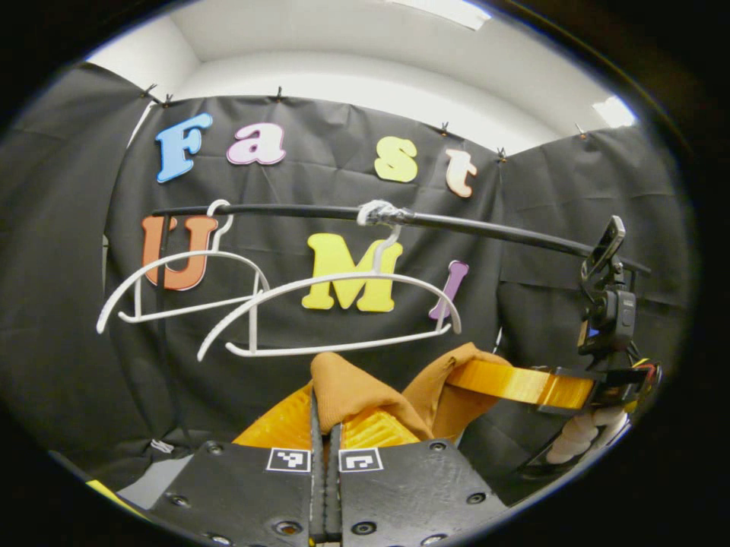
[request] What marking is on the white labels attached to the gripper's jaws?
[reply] Each label has a black and white square marker pattern, like a small coded tag.
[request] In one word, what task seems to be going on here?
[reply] Hanging
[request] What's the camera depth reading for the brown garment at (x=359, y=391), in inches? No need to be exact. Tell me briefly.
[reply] Around 4 inches.
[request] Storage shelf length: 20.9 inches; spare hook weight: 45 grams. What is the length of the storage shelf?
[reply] 20.9 inches
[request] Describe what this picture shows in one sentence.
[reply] A fisheye view from a gripper holding brownish-orange fabric, with two white hangers on a black rail in front of a dark curtain decorated with colourful letters.
